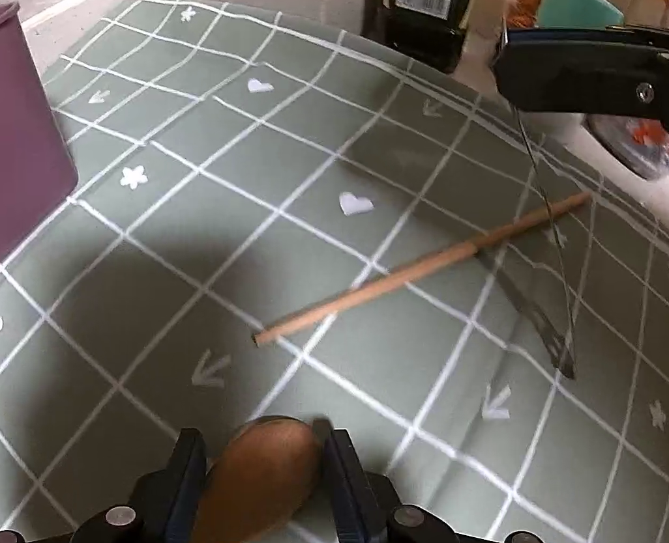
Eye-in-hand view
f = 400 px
point <505, 206> → the wooden spoon at <261, 482> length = 172 millimetres
direct distance point <463, 340>–point <584, 517> = 92 millimetres
point <516, 372> to point <306, 293> straight line = 90 millimetres
dist point <60, 417> to point <471, 351> = 157 millimetres
the wooden spoon at <261, 482> camera distance = 106 millimetres
depth of point <60, 417> = 113 millimetres
